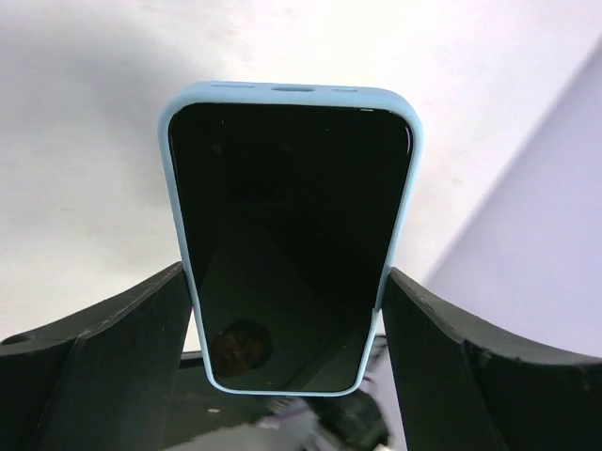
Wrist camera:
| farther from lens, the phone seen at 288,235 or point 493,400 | the phone seen at 288,235 |
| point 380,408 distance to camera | 52 centimeters |
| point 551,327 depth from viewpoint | 67 centimeters |
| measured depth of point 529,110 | 64 centimeters |
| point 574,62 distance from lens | 67 centimeters |
